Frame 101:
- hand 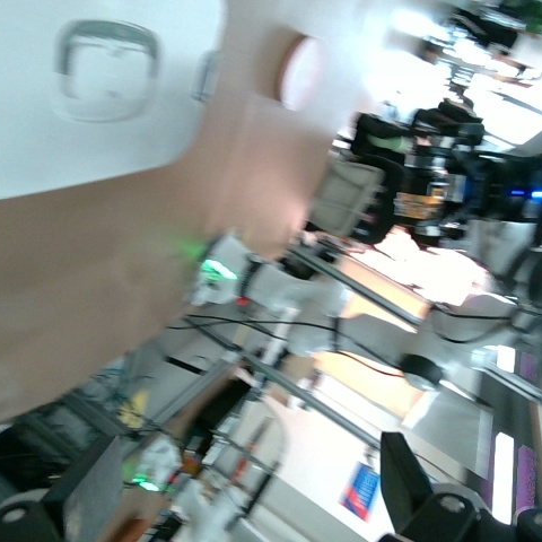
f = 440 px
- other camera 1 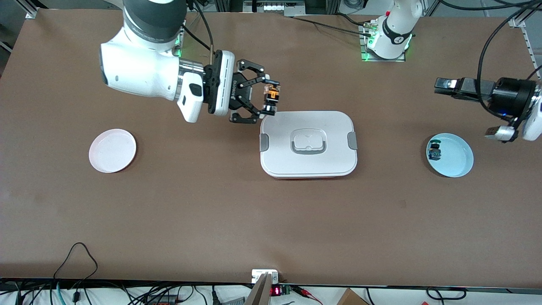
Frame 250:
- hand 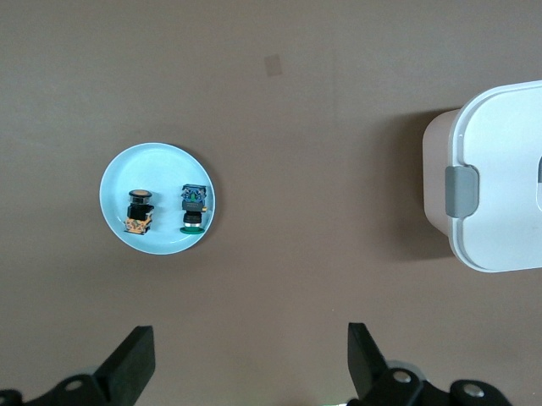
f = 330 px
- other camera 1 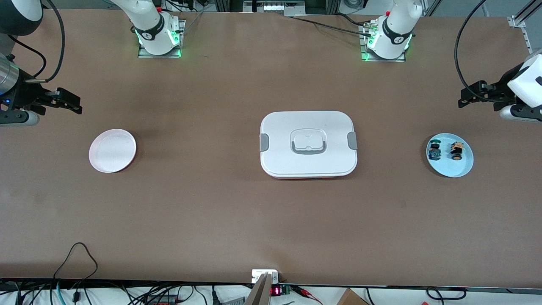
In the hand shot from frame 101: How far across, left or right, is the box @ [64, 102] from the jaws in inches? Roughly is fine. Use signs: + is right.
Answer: -7
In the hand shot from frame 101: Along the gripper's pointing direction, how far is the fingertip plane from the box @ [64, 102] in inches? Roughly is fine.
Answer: 10
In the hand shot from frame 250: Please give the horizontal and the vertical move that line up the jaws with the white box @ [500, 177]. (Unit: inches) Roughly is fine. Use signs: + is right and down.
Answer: [+11, -3]
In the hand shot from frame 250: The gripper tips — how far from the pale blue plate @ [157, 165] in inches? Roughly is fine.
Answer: 17
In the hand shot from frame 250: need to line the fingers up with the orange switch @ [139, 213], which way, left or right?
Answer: left
